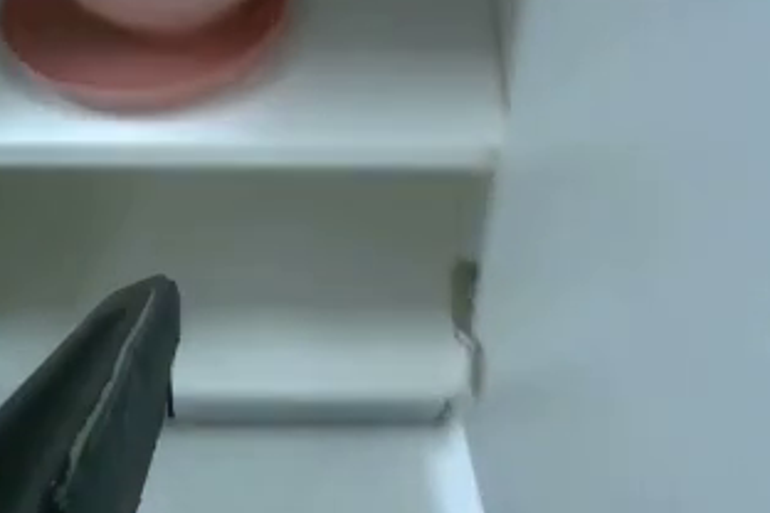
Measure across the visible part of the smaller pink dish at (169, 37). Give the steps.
Actual size ≈ 16.2 cm
Endpoints: (1, 36), (279, 39)
Size in pixels = √((279 − 1)² + (39 − 36)²) = 278 px
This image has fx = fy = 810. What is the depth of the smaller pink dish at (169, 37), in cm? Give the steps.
Depth = focal length × actual size / size in pixels = 810 × 16.2 / 278 = 47.2 cm
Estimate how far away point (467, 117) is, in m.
0.498
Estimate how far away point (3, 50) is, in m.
0.493
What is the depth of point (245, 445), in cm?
81.1
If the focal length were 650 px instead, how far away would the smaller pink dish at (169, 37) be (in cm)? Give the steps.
Depth = focal length × actual size / size in pixels = 650 × 16.2 / 278 = 37.9 cm
